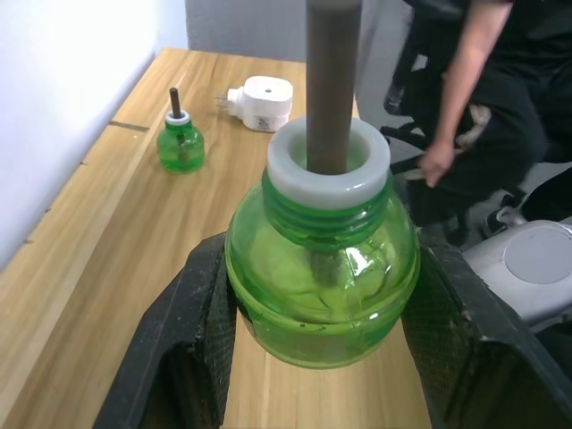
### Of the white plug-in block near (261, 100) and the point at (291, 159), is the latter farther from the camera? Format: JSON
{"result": false}

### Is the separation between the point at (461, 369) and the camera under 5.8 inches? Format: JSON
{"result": true}

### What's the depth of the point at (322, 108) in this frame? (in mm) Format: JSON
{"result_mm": 57}

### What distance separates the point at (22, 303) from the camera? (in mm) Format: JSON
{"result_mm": 214}

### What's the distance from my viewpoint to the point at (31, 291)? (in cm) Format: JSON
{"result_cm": 21.8}

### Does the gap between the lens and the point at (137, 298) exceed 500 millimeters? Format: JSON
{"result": false}

